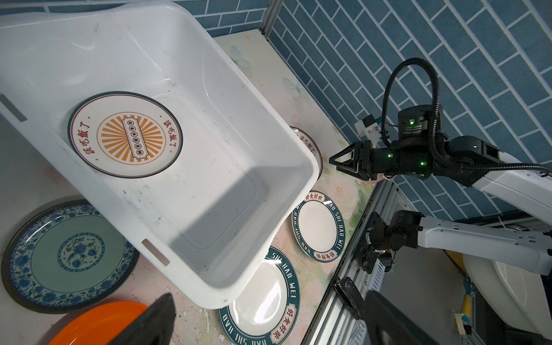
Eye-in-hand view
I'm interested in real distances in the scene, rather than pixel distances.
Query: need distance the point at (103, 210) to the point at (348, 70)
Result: Best guess: 77.5 centimeters.
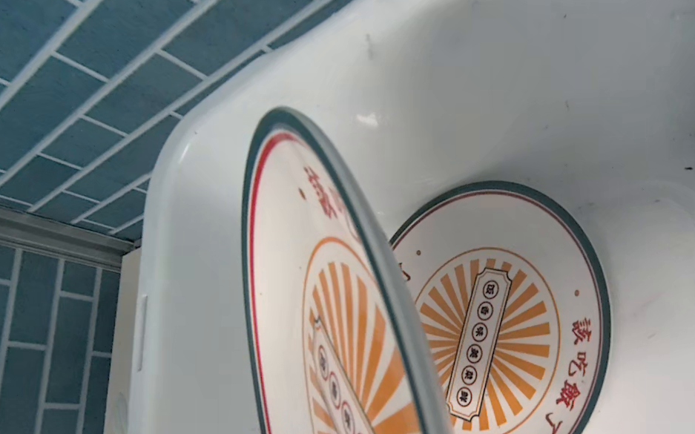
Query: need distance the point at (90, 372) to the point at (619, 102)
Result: Best guess: 68.7 centimeters.
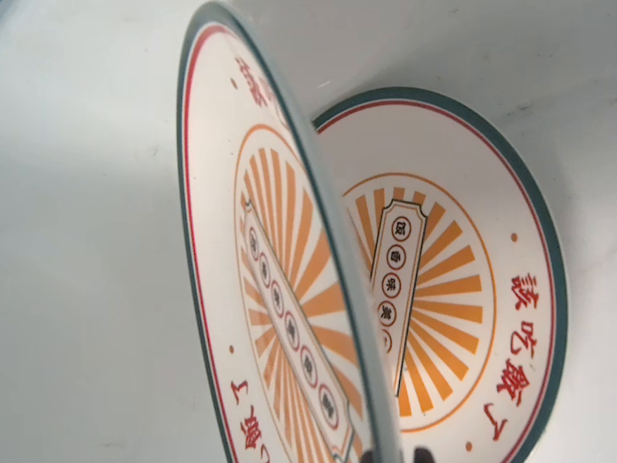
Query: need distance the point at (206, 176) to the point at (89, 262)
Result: Best guess: 9.5 centimeters.
